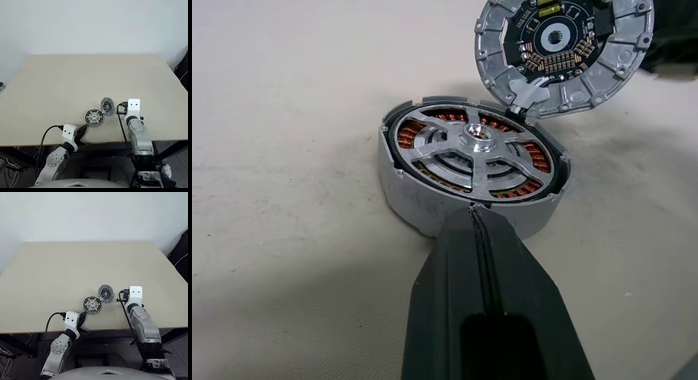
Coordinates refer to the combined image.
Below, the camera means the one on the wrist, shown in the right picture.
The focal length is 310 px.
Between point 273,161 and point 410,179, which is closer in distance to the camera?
point 410,179

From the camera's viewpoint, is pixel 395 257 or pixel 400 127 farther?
pixel 400 127

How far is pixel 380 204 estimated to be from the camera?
0.461ft

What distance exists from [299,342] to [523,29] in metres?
0.159

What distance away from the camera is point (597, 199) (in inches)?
6.71

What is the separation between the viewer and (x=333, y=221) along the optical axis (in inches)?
5.07

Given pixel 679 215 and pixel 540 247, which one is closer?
pixel 540 247

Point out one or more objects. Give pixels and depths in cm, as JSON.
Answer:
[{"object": "housing", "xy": [421, 218], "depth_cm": 12.4}, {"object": "lid", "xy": [564, 45], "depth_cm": 14.4}, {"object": "rotor", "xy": [475, 153], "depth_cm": 13.5}]

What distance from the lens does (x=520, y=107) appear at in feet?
0.510

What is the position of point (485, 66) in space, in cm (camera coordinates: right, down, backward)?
(2.1, -6.5, -16.2)

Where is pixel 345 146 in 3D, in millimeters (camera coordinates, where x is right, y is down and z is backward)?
(-54, -25, -170)

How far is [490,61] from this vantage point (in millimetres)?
161

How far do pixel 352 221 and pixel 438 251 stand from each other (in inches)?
2.64

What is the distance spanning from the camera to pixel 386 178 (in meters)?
0.132

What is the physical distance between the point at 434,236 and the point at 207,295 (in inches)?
3.12

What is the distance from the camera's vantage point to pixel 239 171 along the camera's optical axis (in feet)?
0.468

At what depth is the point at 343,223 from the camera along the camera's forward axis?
129 millimetres

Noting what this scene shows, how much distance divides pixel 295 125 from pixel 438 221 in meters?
0.113
